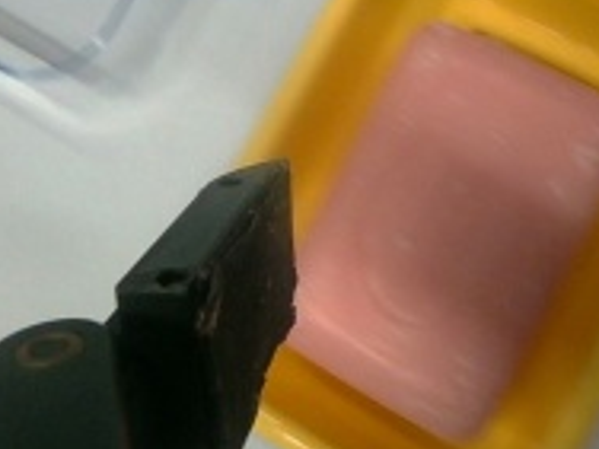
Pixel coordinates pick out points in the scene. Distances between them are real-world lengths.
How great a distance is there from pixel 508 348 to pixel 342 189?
0.046 metres

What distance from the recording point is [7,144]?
0.717ft

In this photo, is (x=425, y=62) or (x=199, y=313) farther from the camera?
(x=425, y=62)

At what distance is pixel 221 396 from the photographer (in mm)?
76

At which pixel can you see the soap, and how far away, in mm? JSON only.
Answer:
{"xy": [473, 214], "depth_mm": 135}

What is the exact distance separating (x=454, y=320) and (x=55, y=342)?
0.082 m

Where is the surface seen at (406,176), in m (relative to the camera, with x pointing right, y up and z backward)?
(0.022, 0.010, -0.139)

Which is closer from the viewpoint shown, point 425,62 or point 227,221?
point 227,221

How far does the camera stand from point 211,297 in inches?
2.92

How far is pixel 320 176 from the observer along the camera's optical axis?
169 millimetres

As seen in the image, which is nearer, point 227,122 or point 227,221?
point 227,221

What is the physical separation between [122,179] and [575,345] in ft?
0.432

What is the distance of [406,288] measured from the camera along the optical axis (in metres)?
0.138

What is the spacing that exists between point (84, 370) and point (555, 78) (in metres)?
0.106

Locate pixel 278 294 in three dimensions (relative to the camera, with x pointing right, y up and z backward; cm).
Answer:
(-0.2, -0.9, -9.7)

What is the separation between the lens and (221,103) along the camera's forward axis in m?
0.198

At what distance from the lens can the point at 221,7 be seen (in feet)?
0.654

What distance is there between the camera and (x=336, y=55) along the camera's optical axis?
15.6cm
